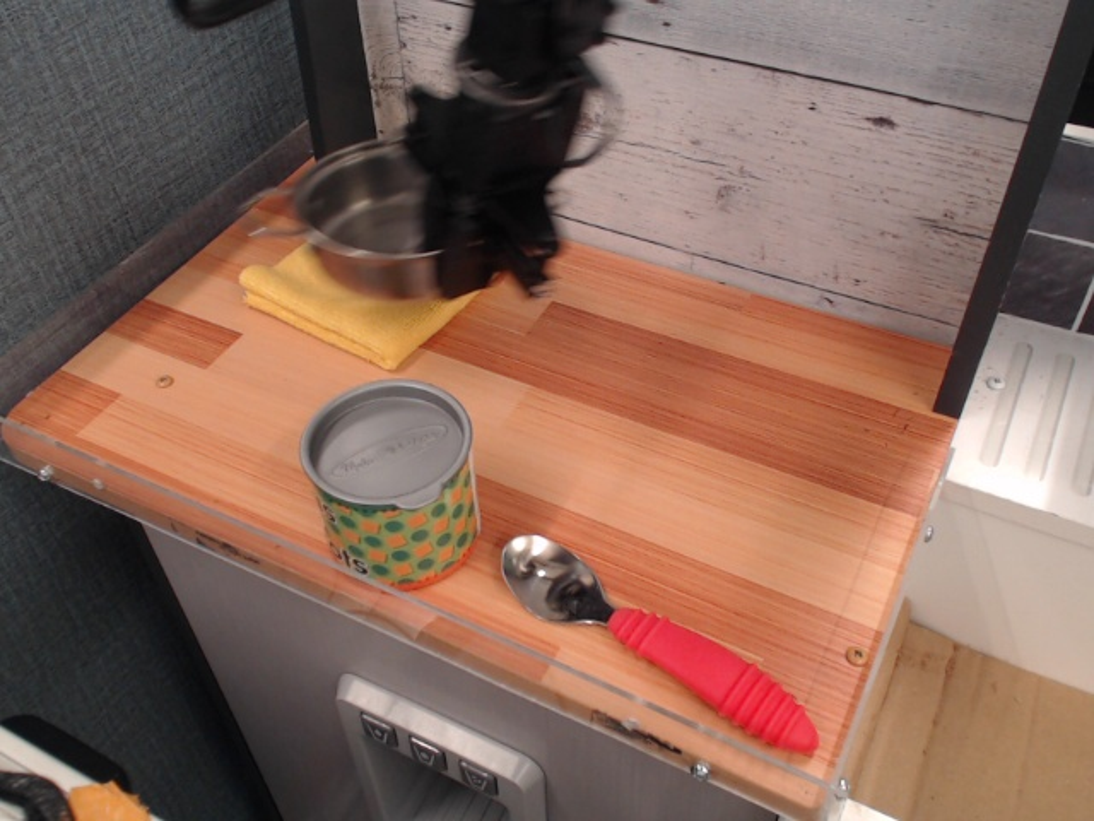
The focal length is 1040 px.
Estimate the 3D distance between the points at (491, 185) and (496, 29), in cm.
6.4
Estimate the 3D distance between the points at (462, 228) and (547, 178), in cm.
4.0
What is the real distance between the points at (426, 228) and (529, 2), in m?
0.12
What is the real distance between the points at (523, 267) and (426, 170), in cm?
6.1
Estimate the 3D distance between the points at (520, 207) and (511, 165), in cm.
1.7
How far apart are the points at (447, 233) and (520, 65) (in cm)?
10.2
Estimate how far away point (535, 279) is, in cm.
41.1
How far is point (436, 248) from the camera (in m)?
0.46
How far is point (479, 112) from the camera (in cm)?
38.8
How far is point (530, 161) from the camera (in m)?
0.41
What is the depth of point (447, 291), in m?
0.45
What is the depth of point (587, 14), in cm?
36.2
